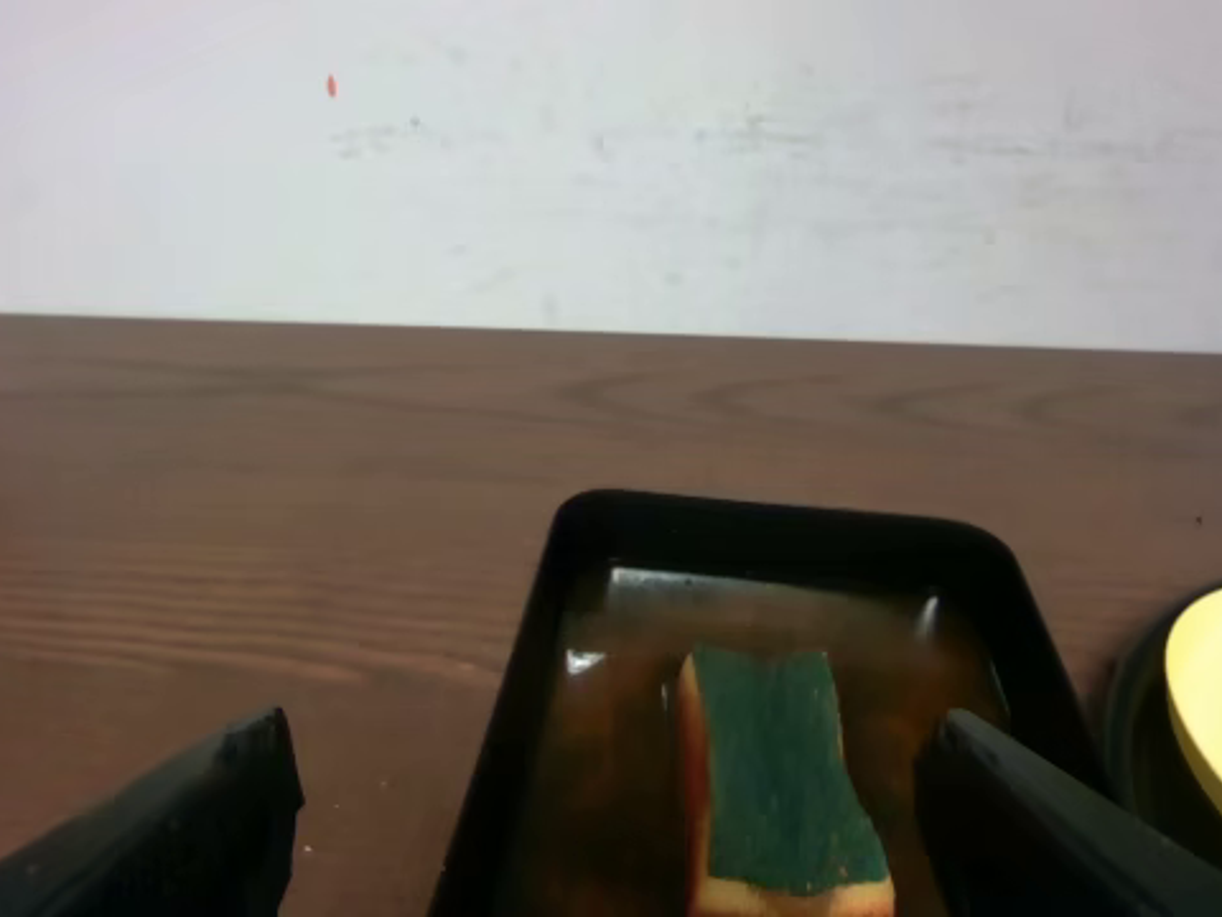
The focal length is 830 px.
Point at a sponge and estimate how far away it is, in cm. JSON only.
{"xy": [787, 854], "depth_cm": 22.6}
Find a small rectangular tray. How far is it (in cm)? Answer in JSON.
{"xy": [673, 571], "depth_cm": 36.8}
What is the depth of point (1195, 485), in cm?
45.1
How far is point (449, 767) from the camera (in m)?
0.284
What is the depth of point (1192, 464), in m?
0.470
